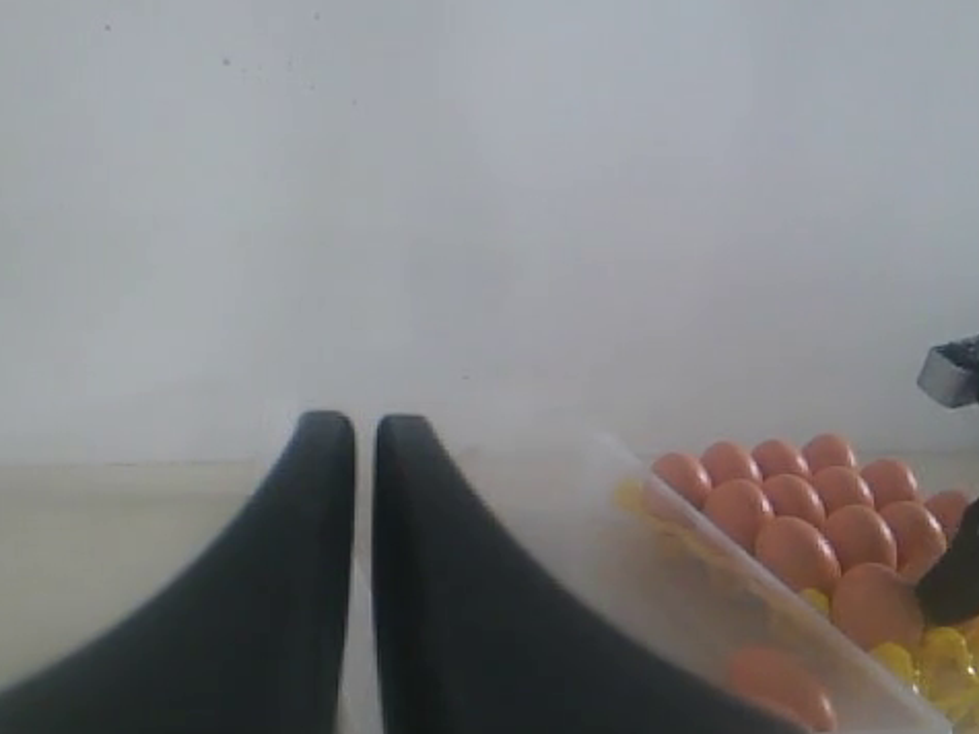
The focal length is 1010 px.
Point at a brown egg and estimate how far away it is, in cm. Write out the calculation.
Position in the image: (862, 539)
Endpoints: (844, 508), (872, 561)
Span in pixels = √((872 - 844)² + (561 - 508)²) = 60 px
Actual span ≈ 2.9 cm
Distance from the camera = focal length · actual span / span in pixels = 1010 · 2.9 / 60 = 48.8 cm
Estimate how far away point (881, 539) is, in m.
0.52
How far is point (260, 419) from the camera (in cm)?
67.8
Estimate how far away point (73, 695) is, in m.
0.06
